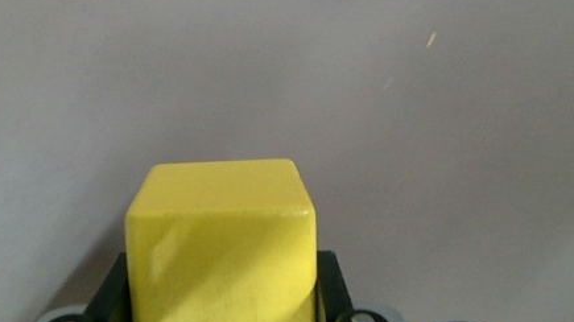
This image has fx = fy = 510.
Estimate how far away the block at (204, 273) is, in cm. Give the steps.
Physical size ≈ 4.9 cm
Opposite edges: (129, 278), (316, 268)
Size in pixels = √((316 − 129)² + (278 − 268)²) = 187 px
Depth = focal length × physical size / size in pixels = 510 × 4.9 / 187 = 13.4 cm
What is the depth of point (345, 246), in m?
0.41
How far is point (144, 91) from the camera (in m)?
0.37
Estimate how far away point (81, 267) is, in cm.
39.3
